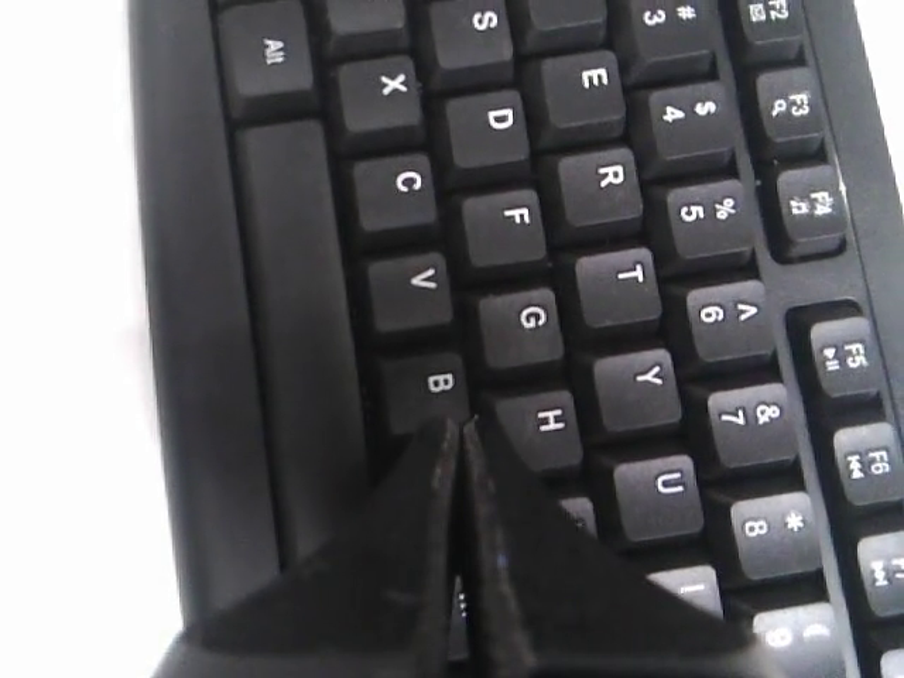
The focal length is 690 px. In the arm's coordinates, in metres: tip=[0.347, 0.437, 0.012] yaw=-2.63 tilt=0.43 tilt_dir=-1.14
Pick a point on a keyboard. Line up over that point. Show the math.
Keyboard: pixel (598, 226)
Spot straight below the gripper: (458, 501)
Offset right in the image ≈ 0.025 m
Offset up in the image ≈ 0.050 m
Image right, in the arm's axes = (cos(yaw), sin(yaw)) = (cos(-2.63), sin(-2.63)) = (-0.872, -0.490)
Image up, in the arm's axes = (-sin(yaw), cos(yaw)) = (0.490, -0.872)
Move = offset right · image right + offset up · image up = 0.025 · (-0.872, -0.490) + 0.050 · (0.490, -0.872) = (0.003, -0.056) m
Goal = tip + move = (0.347, 0.437) + (0.003, -0.056) = (0.350, 0.381) m
Distance to move = √(0.003² + (-0.056)²) = 0.056 m
Lined up before the move (within 0.02 m)? 0.056 ≥ 0.02, so no
